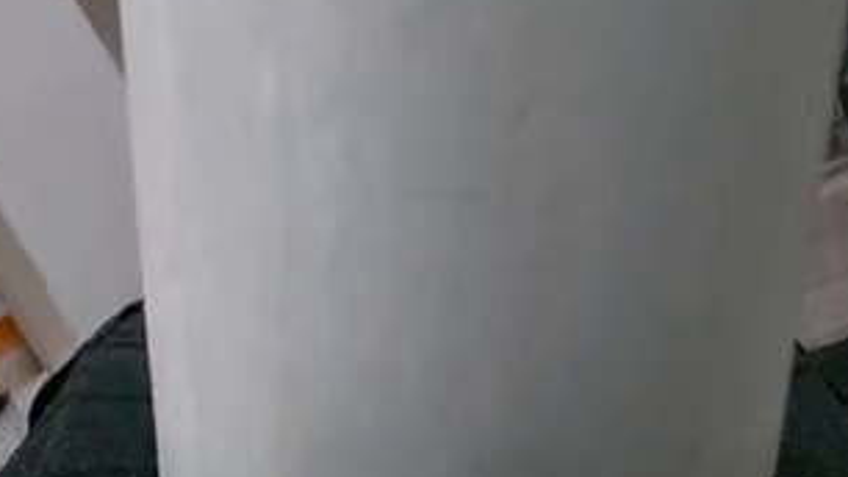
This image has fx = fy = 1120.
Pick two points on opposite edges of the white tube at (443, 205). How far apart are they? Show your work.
Real size ≈ 3.5 cm
Edges: (139, 205), (807, 205)
Size in pixels = 807 - 139 = 668 px
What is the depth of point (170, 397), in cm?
6.1
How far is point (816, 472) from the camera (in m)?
0.07
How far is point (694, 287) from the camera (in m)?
0.06
